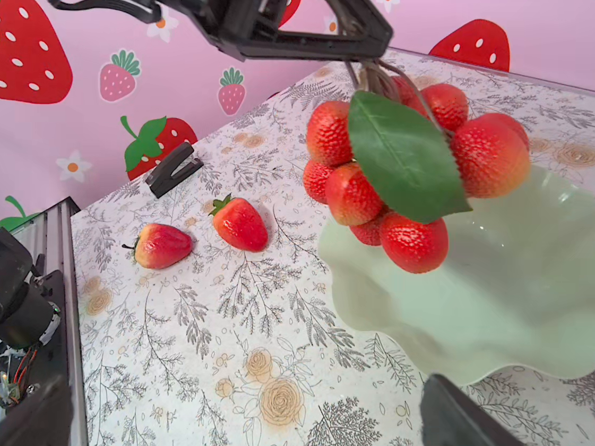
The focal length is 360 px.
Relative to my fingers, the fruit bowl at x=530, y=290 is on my right.
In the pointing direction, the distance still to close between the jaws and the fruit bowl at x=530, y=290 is 17.5 cm.
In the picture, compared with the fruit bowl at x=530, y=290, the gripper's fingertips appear lower.
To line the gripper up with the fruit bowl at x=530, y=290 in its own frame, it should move 24.8 cm to the right and 12.2 cm down.
